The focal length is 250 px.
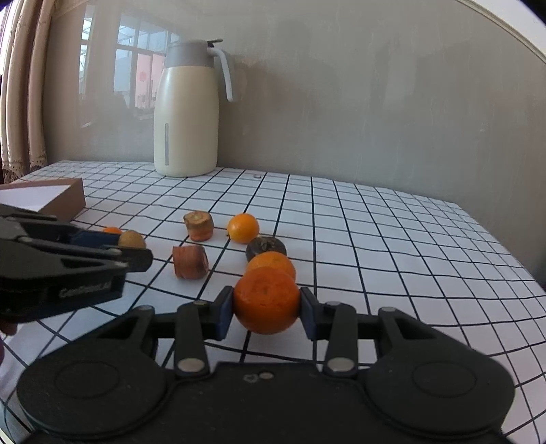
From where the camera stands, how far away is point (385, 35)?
38.2cm

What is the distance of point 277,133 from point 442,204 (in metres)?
0.416

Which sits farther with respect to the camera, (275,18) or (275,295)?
(275,18)

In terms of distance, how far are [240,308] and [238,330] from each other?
5.5 centimetres

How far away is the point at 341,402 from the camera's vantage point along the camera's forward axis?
44 mm

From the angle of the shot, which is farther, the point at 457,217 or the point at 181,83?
the point at 457,217

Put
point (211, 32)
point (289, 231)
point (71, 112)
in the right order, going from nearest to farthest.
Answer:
point (289, 231) → point (211, 32) → point (71, 112)

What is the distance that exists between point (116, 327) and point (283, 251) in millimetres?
184

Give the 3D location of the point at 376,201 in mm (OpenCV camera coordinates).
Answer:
(205, -60, 450)

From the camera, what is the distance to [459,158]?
0.471 m

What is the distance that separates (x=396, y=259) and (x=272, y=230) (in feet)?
0.516

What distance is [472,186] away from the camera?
49.2 centimetres

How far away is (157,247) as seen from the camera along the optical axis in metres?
0.259

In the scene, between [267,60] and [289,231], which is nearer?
[289,231]

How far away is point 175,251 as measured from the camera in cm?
21.0

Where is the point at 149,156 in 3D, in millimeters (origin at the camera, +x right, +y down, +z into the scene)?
(-302, -196, 581)

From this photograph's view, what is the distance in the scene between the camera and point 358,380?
2.07 inches

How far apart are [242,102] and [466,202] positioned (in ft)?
1.998

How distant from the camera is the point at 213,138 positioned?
47.4 centimetres

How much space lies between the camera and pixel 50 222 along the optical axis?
0.435ft

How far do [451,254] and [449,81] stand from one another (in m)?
0.427

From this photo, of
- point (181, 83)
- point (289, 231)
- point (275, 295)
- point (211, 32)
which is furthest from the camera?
point (211, 32)

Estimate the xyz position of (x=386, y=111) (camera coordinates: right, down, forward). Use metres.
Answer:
(0.257, -0.263, 0.464)
